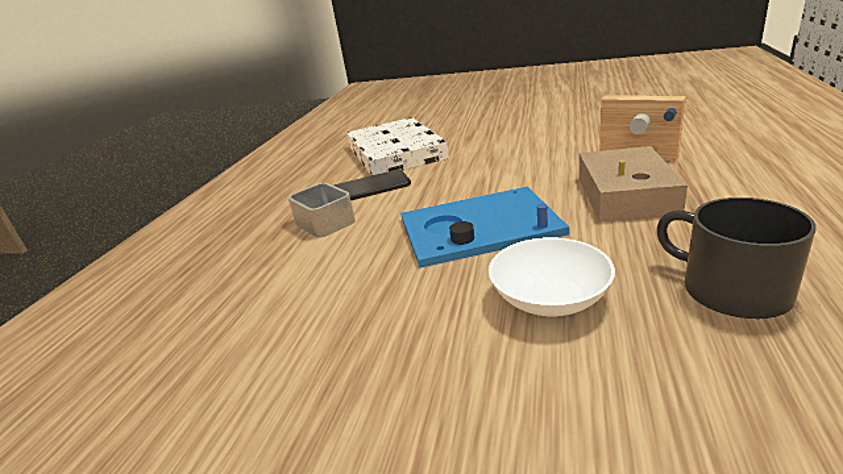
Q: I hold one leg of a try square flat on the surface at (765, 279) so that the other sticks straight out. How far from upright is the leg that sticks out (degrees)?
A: 90 degrees
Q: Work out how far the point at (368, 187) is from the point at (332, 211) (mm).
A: 131 mm
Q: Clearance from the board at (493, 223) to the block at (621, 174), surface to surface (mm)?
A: 47 mm
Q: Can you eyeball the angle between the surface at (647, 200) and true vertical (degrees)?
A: 0 degrees
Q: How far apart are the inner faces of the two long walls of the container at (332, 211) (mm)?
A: 57 mm
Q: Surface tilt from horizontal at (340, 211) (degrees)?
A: 90 degrees
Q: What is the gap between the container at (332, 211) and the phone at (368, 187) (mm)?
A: 8 mm
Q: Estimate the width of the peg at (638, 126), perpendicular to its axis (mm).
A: 25 mm
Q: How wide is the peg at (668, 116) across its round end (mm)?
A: 15 mm
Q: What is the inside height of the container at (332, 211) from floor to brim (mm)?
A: 39 mm
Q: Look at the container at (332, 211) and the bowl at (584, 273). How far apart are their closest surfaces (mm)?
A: 262 mm
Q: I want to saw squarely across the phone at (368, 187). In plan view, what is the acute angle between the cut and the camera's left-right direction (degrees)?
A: 77 degrees
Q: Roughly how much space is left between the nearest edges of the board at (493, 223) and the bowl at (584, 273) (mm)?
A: 53 mm
